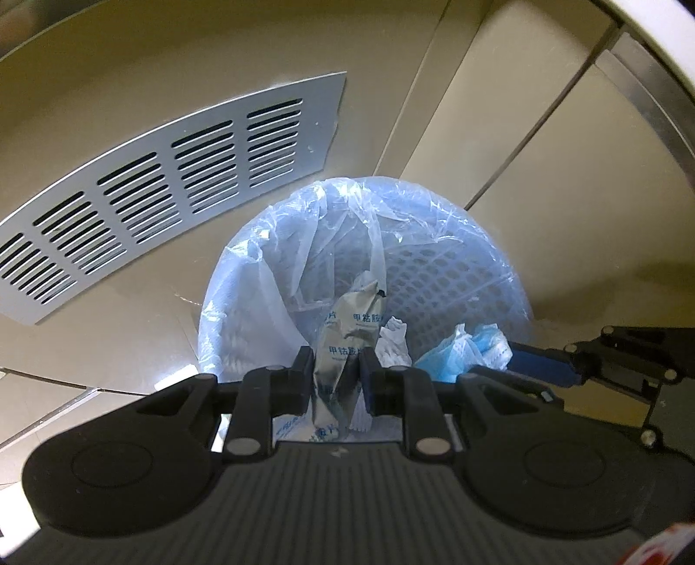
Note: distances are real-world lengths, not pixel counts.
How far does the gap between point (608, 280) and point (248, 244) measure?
0.804 ft

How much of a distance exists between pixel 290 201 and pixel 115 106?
13.6 centimetres

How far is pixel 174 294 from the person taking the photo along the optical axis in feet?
0.757

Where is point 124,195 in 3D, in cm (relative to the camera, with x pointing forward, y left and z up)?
(12.1, 9.8, 3.7)

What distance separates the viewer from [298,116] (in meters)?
0.150

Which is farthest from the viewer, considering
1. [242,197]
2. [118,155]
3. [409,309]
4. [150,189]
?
[409,309]

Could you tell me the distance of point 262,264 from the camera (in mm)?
216

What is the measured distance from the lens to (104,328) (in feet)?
0.655

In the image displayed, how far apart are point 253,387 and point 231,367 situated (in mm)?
119

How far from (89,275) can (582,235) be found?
305mm

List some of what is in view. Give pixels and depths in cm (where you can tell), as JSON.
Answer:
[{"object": "light blue perforated trash basket", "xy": [456, 270], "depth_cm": 26.3}, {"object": "mask", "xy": [469, 352]}, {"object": "crumpled silver foil packet", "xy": [348, 330], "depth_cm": 15.5}, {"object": "grey louvred vent plate", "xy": [164, 183], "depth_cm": 13.3}]

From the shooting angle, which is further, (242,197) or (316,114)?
(242,197)

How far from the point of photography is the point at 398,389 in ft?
0.331

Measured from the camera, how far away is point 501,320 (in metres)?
0.241

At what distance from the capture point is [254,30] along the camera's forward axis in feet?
0.299

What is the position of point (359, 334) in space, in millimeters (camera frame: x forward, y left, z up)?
(155, -10, -28)

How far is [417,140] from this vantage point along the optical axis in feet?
0.830

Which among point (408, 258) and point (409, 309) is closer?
point (408, 258)
